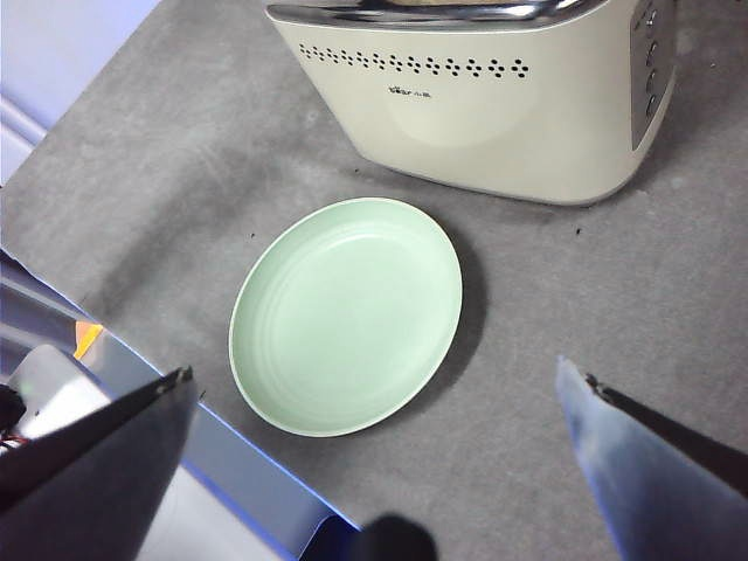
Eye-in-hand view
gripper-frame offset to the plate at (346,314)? 2.9 centimeters left / 10.6 centimeters down / 26.4 centimeters forward
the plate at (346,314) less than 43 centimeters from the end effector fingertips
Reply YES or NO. YES
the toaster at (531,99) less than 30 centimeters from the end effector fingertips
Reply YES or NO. YES
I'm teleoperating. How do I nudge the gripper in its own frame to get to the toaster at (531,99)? 8.3 centimeters right / 5.9 centimeters up / 19.7 centimeters forward
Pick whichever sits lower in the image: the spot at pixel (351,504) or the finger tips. the spot at pixel (351,504)
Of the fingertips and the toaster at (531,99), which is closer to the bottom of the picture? the fingertips
